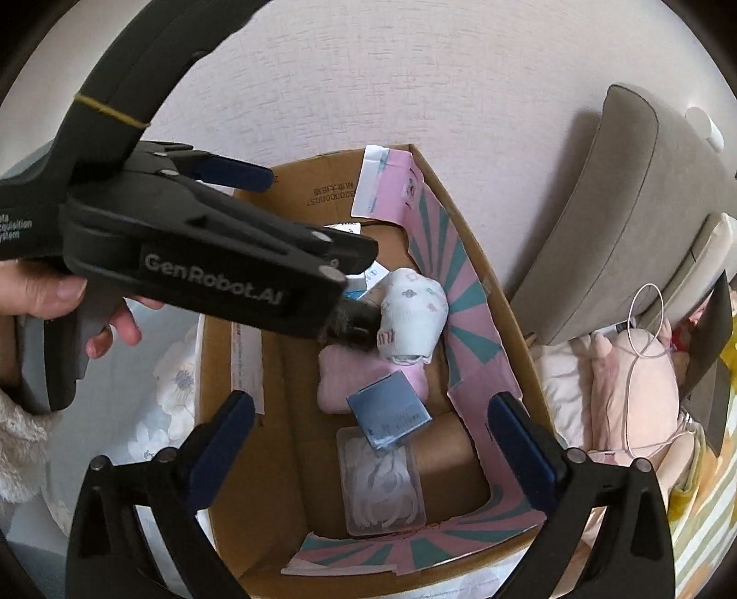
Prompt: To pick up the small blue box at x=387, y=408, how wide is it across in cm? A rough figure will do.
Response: 4 centimetres

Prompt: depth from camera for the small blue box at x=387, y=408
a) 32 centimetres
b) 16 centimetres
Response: b) 16 centimetres

